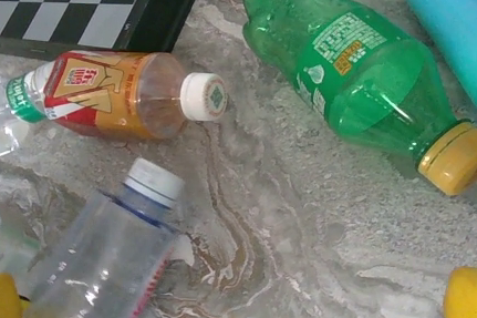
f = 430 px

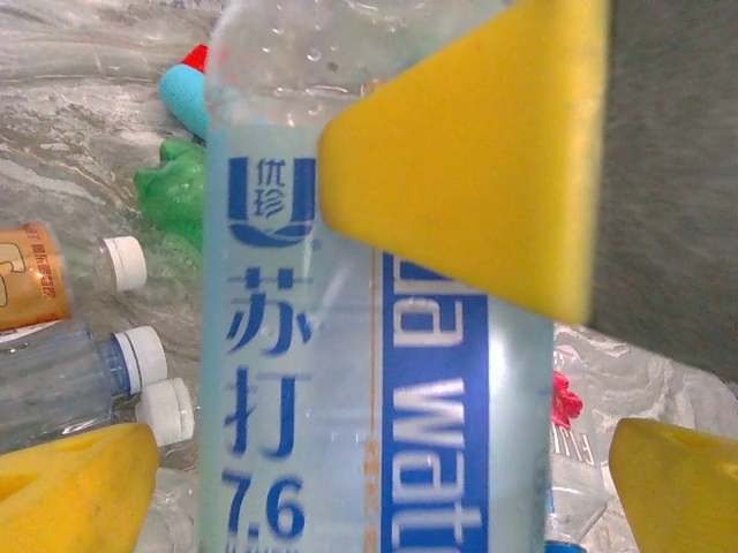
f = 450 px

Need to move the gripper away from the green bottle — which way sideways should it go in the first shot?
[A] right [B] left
[B] left
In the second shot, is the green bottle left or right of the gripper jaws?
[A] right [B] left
[B] left
